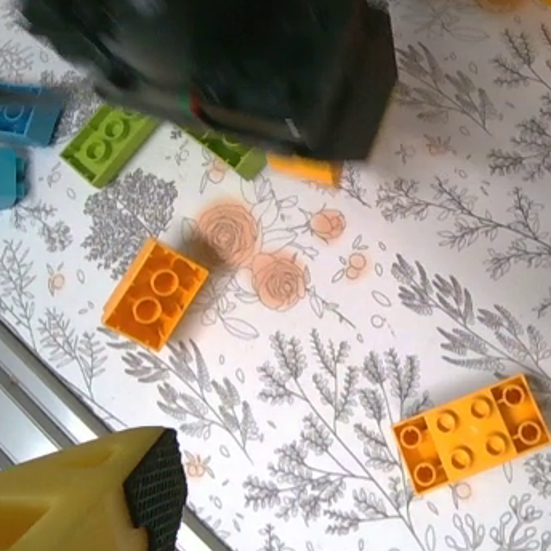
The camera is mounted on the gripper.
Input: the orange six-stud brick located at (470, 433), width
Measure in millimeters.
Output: Roughly 31 millimeters.
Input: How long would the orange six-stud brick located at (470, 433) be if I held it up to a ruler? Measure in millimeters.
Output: Looks like 64 millimeters.
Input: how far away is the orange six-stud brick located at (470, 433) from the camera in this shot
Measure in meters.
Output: It's 0.270 meters away.
